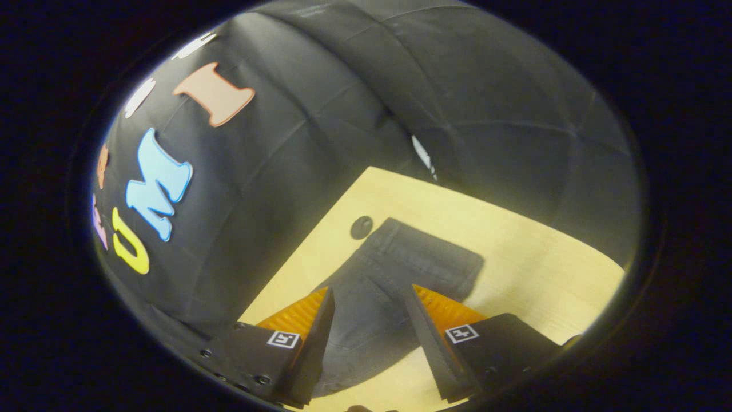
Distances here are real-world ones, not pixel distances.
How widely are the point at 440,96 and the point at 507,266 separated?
1.341 feet

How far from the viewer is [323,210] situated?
0.586m

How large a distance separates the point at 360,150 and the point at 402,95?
24.2 centimetres

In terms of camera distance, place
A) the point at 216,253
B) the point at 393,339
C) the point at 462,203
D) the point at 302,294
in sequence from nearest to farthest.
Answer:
the point at 393,339 → the point at 462,203 → the point at 302,294 → the point at 216,253

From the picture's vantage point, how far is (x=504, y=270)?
0.497ft

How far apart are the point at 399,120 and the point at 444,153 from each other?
19.6cm

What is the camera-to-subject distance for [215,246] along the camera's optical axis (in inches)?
16.61

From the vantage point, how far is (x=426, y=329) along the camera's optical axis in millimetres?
77

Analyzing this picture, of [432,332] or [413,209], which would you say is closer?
[432,332]

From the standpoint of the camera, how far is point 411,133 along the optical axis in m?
0.538

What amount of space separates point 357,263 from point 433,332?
21.9cm

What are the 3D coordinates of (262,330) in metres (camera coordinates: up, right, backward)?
(-0.066, -0.051, -0.060)

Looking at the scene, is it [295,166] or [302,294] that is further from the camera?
[295,166]

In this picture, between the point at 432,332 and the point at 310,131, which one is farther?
the point at 310,131

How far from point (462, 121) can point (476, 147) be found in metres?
0.087

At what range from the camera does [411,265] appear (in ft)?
0.732

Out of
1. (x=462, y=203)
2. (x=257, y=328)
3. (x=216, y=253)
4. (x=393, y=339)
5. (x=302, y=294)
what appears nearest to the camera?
(x=257, y=328)

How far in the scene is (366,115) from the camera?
1.638ft

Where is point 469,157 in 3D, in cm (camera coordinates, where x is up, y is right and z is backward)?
(17.0, 28.7, -43.8)

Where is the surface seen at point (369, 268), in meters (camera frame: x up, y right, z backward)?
(-0.096, 0.004, -0.260)

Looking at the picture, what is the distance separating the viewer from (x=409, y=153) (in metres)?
0.634

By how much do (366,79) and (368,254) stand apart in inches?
20.85

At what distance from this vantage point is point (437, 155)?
0.543 m
